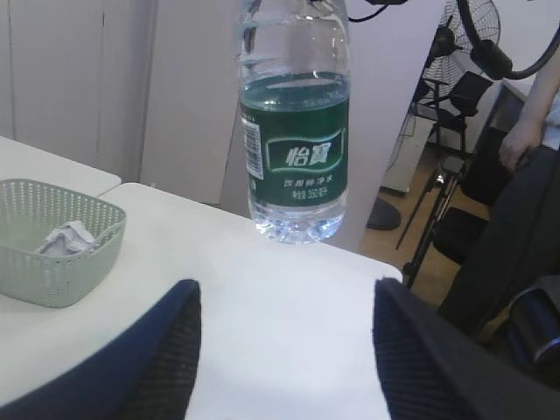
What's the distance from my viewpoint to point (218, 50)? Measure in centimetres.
About 174.9 centimetres
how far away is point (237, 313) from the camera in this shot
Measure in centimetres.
About 62.0 centimetres
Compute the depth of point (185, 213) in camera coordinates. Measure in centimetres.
About 83.8 centimetres
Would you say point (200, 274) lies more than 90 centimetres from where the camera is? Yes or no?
No
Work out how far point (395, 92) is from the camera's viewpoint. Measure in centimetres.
About 160.4 centimetres
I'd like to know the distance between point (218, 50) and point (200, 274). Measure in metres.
About 1.289 metres
